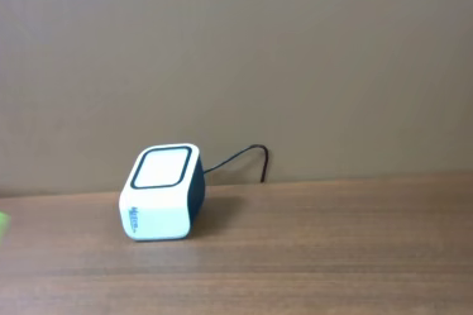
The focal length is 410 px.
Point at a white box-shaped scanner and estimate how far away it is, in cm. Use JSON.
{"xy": [163, 189], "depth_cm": 50.4}
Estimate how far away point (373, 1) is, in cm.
51.6
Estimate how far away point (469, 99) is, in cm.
55.6
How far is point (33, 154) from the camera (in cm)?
67.9
